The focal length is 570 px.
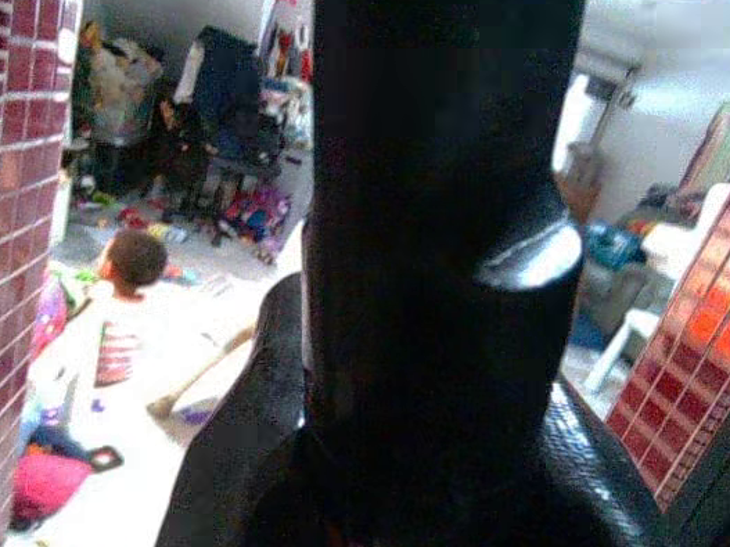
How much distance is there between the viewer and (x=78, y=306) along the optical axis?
3.667 feet

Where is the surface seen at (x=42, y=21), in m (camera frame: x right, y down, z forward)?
(-0.321, -0.251, 0.556)

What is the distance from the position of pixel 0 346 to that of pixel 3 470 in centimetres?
23.8

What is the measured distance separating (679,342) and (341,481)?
0.894 m

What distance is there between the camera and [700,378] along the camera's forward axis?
30.49 inches

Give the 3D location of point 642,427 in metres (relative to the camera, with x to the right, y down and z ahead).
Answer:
(0.419, 0.233, 0.851)

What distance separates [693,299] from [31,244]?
88.7 cm

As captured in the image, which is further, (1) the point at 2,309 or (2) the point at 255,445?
(1) the point at 2,309

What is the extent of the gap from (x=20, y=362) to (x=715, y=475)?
0.946 metres

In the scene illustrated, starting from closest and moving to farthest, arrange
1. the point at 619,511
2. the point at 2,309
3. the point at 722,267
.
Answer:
the point at 619,511
the point at 2,309
the point at 722,267

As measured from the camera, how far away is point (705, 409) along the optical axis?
0.754m

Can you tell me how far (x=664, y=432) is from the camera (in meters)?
0.809

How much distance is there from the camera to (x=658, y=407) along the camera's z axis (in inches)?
32.72

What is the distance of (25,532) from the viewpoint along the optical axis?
3.489 ft

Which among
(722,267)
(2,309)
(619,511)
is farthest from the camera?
(722,267)

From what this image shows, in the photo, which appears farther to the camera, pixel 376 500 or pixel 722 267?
pixel 722 267

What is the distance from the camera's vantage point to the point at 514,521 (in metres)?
0.060

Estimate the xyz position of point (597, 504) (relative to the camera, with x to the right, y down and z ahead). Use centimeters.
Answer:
(2.3, 2.3, 5.5)

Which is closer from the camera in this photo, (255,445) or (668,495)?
(255,445)

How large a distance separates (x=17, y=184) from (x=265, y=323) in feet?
2.057

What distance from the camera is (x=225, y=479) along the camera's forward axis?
0.056 m

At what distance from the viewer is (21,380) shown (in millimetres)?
749

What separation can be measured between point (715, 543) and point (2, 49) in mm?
1059
